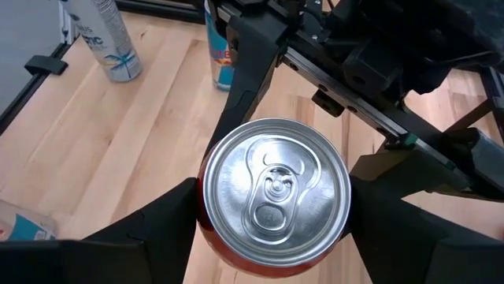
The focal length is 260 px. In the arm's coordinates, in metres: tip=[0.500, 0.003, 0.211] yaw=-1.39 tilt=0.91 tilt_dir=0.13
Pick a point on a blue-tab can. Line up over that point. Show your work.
Blue-tab can: pixel (223, 70)
Where the gripper would land: (275, 187)
Offset right in the picture ≈ -0.041 m
Offset up in the picture ≈ 0.238 m
Picture right, in the arm's axes = (cos(yaw), sin(yaw)) = (cos(-1.39), sin(-1.39)) = (0.180, -0.984)
Picture up, in the arm's axes = (-sin(yaw), cos(yaw)) = (0.984, 0.180)
Move = offset right * picture right + offset up * picture up = -0.041 * (0.180, -0.984) + 0.238 * (0.984, 0.180) = (0.227, 0.083) m
New position = tip + move = (0.500, 0.003) + (0.227, 0.083) = (0.727, 0.086) m
Distance to move = sqrt(0.227^2 + 0.083^2) = 0.242 m
Already lined up (within 0.02 m)? 0.242 >= 0.02, so no
